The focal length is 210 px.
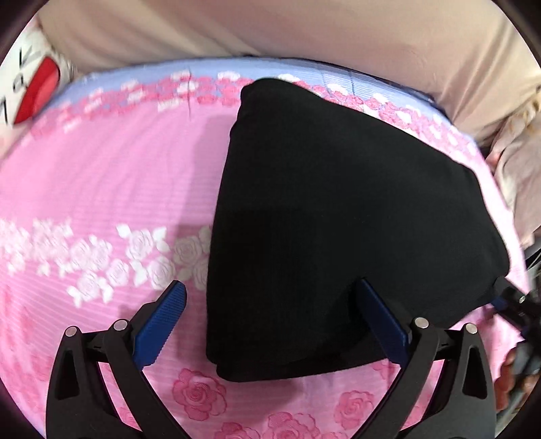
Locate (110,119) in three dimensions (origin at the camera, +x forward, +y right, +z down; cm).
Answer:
(20.0, -22.1, -14.0)

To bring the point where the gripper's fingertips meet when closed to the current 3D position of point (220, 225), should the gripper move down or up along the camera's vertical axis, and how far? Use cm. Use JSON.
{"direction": "up", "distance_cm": 3.2}

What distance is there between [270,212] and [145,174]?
130mm

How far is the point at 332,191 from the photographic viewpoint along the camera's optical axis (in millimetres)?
115

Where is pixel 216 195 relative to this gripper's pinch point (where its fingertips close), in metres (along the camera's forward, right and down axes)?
(0.028, -0.041, -0.054)

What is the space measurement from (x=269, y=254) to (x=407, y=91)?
0.535 meters

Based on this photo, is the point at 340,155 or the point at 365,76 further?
the point at 365,76

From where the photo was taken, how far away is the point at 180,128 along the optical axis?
0.642ft

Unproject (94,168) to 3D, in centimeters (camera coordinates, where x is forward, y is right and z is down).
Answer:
(15.6, -18.4, -5.4)

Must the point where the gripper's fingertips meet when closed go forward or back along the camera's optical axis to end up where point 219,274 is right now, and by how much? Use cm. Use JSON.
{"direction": "back", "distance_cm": 3.3}

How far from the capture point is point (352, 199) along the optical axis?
0.117 m

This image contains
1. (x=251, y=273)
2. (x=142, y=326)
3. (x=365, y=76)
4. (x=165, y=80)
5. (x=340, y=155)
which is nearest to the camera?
(x=142, y=326)

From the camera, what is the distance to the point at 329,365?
89 millimetres

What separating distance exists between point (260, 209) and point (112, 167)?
0.167m

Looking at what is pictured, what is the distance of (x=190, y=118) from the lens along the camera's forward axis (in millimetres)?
206

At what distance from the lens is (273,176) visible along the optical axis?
0.365 ft

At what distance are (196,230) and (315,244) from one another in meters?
0.084

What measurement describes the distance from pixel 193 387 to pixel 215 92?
31.9 cm

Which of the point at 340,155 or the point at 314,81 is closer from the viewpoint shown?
the point at 340,155

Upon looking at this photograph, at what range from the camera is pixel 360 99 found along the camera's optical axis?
11.73 inches

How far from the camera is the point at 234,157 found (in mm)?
122

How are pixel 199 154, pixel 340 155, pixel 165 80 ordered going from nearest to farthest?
pixel 340 155
pixel 199 154
pixel 165 80

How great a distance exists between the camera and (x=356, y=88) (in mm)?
314

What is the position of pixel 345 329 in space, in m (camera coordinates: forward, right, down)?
(0.095, 0.041, 0.058)

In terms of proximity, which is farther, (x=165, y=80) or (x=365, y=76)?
(x=365, y=76)

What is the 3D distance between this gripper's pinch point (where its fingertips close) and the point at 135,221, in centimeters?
10.9

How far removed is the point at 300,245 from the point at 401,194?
0.289ft
